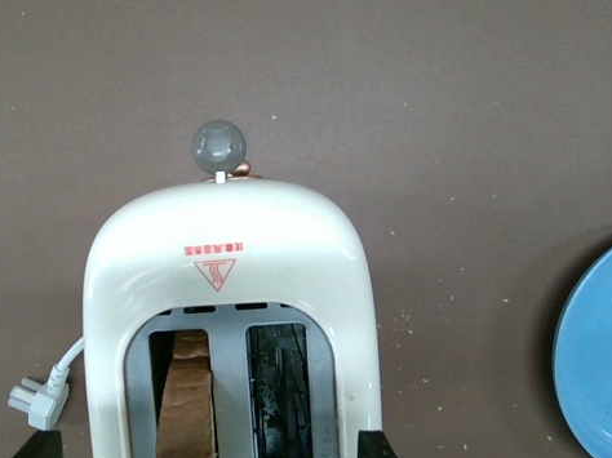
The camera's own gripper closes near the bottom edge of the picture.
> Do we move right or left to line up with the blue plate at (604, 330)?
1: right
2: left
1: right
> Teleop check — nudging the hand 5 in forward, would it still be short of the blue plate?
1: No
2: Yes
2: Yes
